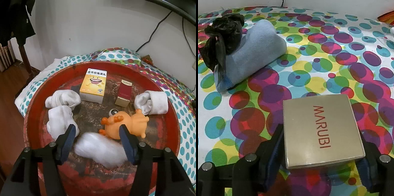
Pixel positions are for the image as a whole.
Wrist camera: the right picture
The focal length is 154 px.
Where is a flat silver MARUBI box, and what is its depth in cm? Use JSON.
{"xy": [320, 130], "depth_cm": 8.5}
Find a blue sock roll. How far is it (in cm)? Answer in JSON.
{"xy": [255, 54], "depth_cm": 15.1}
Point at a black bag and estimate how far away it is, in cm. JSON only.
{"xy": [225, 34], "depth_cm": 12.5}
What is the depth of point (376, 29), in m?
0.258
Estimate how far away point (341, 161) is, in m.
0.075
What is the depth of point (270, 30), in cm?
15.4
